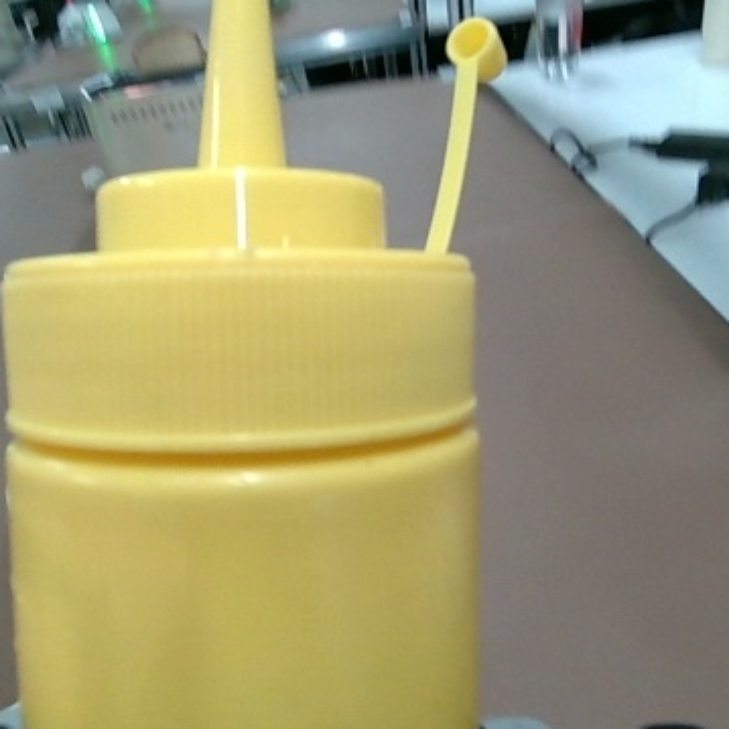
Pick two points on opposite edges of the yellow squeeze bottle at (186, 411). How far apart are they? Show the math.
Actual span ≈ 4.8 cm
Edges: (8, 416), (475, 403)
Span in pixels = √((475 - 8)² + (416 - 403)²) = 467 px
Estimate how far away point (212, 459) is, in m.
0.068
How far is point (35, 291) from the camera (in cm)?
7.5
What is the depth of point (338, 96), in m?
1.535
